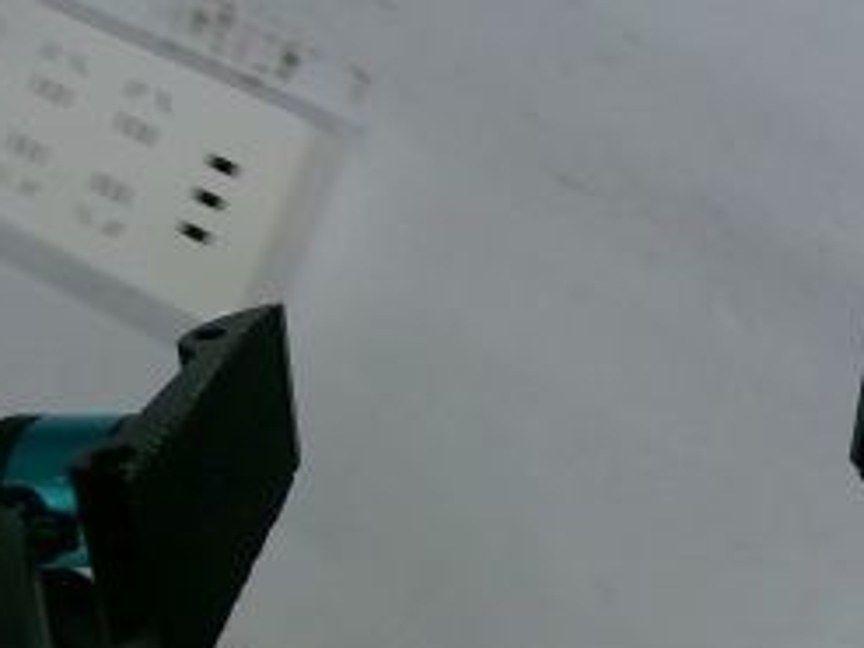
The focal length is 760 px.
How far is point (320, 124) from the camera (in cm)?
31.5
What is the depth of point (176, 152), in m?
0.29
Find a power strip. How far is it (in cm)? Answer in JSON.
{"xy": [138, 159], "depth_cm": 29.7}
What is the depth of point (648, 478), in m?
0.29
